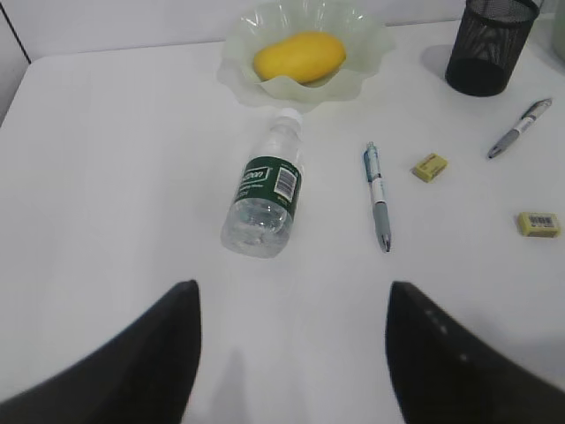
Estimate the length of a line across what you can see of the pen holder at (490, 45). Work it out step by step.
Actual size ≈ 7.5 cm
Opposite edges: (457, 34), (520, 54)
Size in the image = √((520 - 457)² + (54 - 34)²) = 66 px
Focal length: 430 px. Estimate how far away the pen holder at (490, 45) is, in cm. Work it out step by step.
Depth = focal length · actual size / size in the image = 430 · 7.5 / 66 = 48.9 cm
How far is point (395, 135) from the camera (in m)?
0.507
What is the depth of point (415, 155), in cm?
48.4
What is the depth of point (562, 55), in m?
0.601
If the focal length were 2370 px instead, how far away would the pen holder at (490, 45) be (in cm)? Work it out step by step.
Depth = focal length · actual size / size in the image = 2370 · 7.5 / 66 = 269.3 cm
